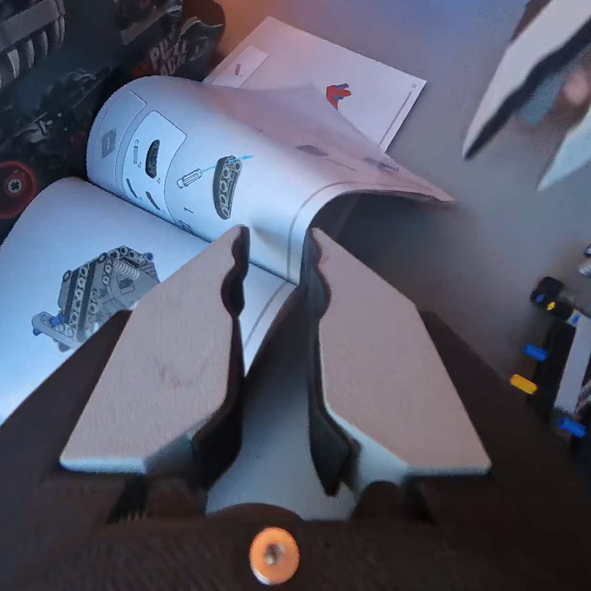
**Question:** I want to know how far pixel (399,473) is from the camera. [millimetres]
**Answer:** 66

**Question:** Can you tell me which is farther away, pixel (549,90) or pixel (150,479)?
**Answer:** pixel (549,90)

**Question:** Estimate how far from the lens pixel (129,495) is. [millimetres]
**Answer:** 61

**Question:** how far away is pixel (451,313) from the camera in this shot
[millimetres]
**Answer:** 217

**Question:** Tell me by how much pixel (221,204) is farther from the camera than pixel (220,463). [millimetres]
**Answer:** 94

